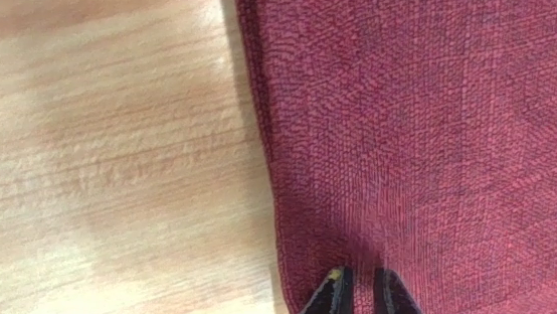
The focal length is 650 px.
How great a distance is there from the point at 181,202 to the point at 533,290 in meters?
0.101

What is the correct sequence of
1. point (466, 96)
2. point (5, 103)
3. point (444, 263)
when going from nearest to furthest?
point (5, 103) < point (466, 96) < point (444, 263)

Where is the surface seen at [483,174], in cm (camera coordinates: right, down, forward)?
(4.6, 0.4, 14.3)

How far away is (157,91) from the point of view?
117 millimetres

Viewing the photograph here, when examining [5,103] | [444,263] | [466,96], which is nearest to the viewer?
[5,103]

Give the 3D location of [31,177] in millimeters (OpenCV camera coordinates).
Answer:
(-42, 4, 119)

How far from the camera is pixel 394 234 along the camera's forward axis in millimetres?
146

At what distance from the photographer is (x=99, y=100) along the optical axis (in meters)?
0.115

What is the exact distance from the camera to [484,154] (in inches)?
5.53

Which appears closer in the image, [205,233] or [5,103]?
[5,103]

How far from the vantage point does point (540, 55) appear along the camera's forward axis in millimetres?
131

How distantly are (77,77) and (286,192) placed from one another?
4.3cm

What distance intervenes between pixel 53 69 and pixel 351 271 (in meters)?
0.071

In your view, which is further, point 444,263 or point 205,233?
point 444,263

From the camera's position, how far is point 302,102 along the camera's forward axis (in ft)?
0.401

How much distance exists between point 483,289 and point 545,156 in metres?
0.040

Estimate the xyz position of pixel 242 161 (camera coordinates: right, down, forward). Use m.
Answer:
(-0.006, 0.001, 0.128)

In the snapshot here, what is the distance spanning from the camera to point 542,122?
0.459ft

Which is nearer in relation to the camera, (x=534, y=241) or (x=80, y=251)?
(x=80, y=251)

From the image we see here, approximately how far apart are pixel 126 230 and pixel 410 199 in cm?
6.0

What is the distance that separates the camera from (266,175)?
131 millimetres

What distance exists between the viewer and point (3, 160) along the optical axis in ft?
0.380

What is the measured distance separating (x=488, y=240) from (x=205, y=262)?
68 millimetres
